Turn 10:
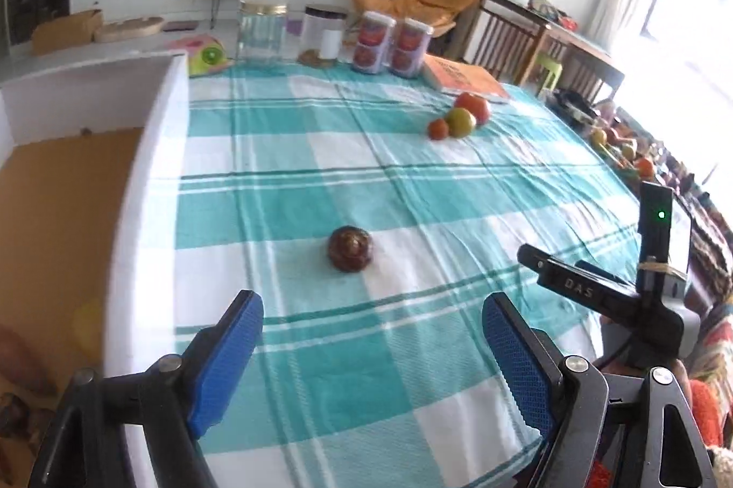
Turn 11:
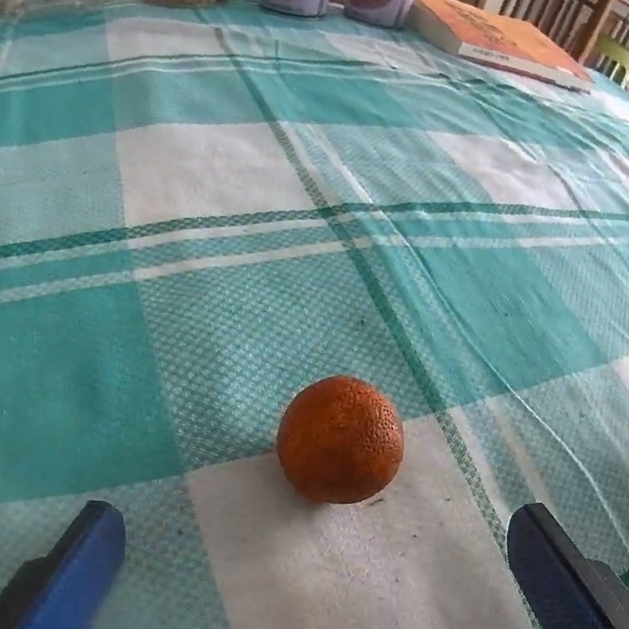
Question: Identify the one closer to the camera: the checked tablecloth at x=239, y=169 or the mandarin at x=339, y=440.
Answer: the mandarin

